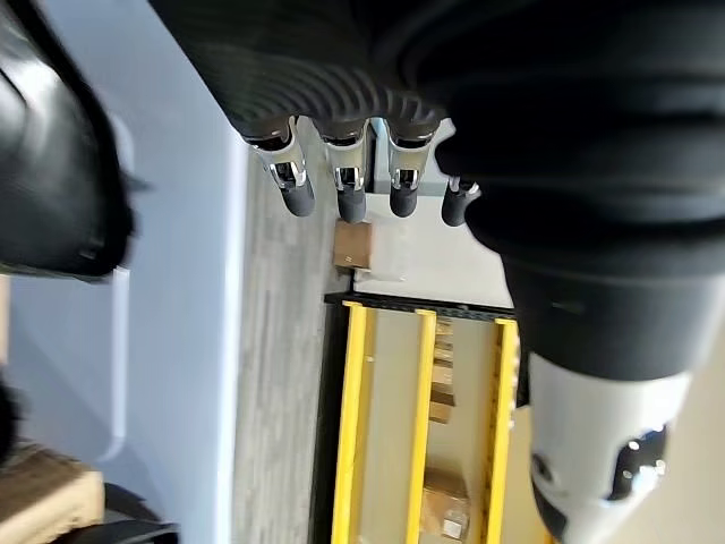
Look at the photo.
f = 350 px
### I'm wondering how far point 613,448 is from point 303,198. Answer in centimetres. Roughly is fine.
~15 cm

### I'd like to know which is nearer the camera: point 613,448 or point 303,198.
The nearer one is point 613,448.

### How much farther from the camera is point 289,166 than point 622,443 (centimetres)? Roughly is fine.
Just about 9 cm.

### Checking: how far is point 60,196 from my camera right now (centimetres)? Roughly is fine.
The camera is 23 cm from point 60,196.

